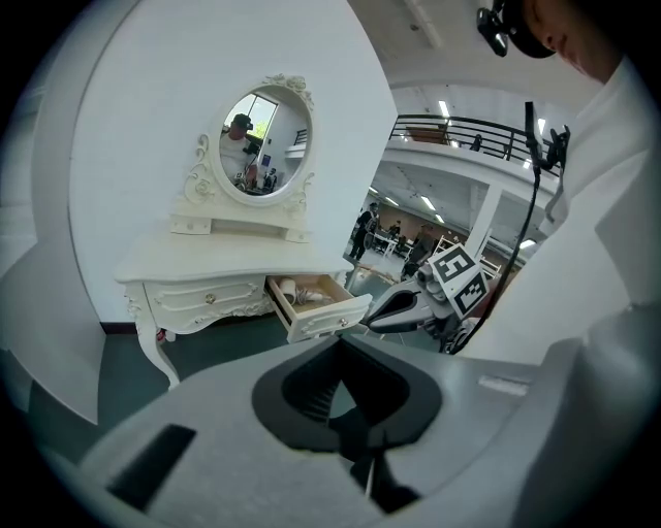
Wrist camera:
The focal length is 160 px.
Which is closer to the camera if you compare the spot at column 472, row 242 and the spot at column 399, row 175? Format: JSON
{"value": "spot at column 472, row 242"}
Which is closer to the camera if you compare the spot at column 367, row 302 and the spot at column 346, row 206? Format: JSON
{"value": "spot at column 367, row 302"}
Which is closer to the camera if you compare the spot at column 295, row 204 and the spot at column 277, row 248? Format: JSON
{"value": "spot at column 277, row 248"}
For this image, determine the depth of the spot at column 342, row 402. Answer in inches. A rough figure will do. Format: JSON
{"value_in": 35}
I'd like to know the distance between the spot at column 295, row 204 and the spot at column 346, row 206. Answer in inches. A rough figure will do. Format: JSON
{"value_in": 20}
